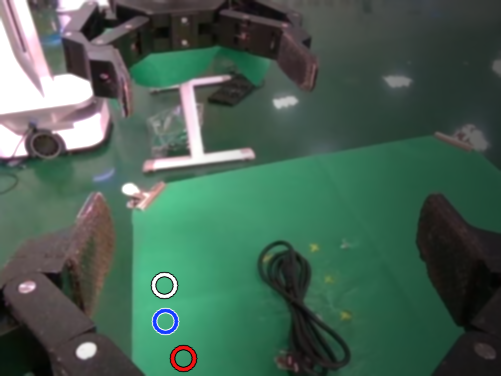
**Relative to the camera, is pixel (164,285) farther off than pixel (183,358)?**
yes

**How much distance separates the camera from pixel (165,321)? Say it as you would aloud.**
fifty-eight centimetres

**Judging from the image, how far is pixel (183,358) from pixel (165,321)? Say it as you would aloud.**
six centimetres

